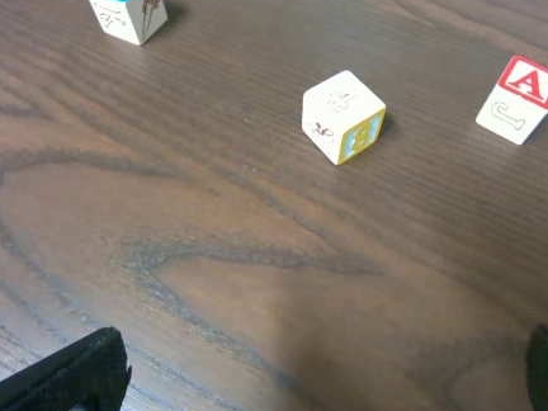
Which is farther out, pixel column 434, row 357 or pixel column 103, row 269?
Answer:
Pixel column 103, row 269
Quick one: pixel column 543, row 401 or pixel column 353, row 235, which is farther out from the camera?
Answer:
Pixel column 353, row 235
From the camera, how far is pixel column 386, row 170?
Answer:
Approx. 21.6cm
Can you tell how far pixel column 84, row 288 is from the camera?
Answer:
Approx. 19.3cm
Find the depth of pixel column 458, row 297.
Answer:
Approx. 18.3cm
